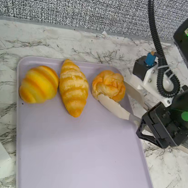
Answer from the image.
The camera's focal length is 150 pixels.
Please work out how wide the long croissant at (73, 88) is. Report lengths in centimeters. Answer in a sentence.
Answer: Edge to edge, the long croissant at (73, 88) spans 6.5 cm.
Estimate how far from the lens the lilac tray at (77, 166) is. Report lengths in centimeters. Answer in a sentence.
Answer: The camera is separated from the lilac tray at (77, 166) by 30.8 cm.
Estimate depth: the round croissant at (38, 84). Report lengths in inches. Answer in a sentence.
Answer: The distance from the camera to the round croissant at (38, 84) is 11.8 in.
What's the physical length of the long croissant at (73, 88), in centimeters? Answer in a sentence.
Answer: Judging from the image, the long croissant at (73, 88) is about 11.6 cm long.
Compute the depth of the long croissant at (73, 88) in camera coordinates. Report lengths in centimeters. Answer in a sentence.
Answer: In this image, the depth of the long croissant at (73, 88) is roughly 33.0 cm.
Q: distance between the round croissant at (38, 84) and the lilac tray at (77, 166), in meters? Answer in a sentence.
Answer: A string stretched from the round croissant at (38, 84) to the lilac tray at (77, 166) would measure 0.170 m.
